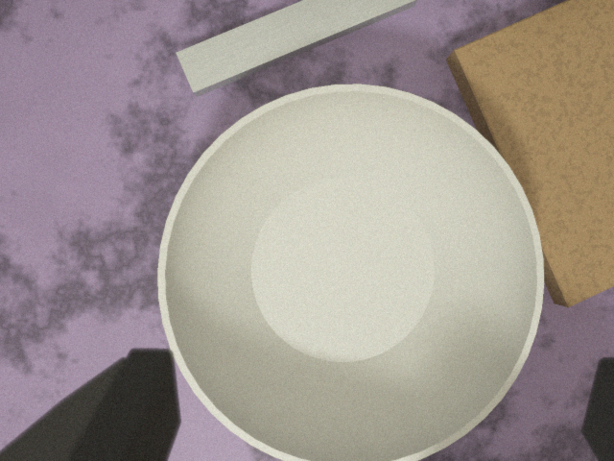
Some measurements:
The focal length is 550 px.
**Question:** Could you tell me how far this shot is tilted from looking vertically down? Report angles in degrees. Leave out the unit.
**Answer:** 1

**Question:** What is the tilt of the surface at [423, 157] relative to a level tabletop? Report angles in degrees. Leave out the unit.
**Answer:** 53

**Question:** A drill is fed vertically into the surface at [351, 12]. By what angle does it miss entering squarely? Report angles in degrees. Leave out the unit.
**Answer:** 0

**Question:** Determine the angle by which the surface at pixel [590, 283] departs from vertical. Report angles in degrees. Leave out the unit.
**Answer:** 90

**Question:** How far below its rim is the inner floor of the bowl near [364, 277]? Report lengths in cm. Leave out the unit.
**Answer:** 5

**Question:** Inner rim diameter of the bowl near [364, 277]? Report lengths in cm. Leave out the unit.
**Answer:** 15

